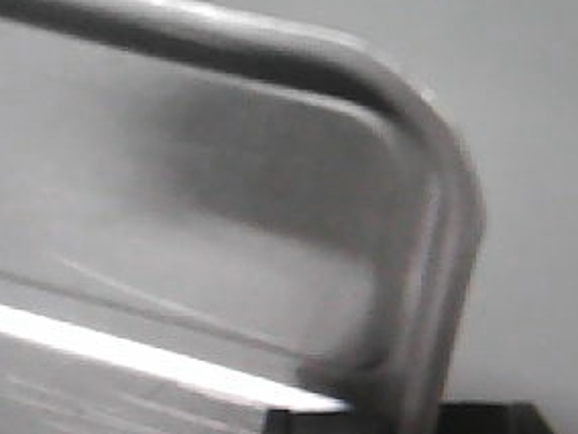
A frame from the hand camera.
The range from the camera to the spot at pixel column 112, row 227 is 16.1 cm.
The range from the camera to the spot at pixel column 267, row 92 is 14.1 cm.
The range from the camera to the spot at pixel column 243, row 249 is 15.5 cm.
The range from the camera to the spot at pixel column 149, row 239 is 15.9 cm.
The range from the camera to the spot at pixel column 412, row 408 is 11.2 cm.
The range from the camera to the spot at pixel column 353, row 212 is 14.3 cm.
